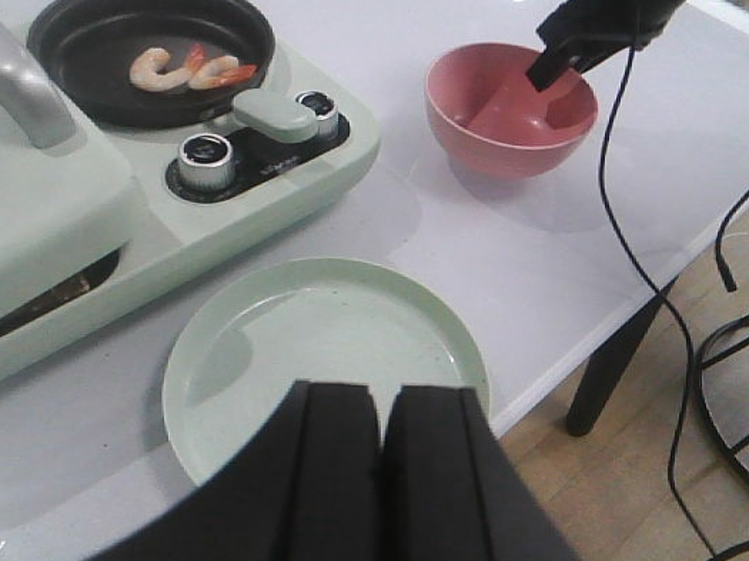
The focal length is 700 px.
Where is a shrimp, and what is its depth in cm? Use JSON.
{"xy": [221, 72], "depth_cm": 49.6}
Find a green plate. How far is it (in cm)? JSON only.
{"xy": [310, 320], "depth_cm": 44.4}
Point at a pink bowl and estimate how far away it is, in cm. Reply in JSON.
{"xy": [507, 129], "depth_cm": 58.5}
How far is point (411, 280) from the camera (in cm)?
45.2
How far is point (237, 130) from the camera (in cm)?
46.7
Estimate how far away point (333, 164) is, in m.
0.462
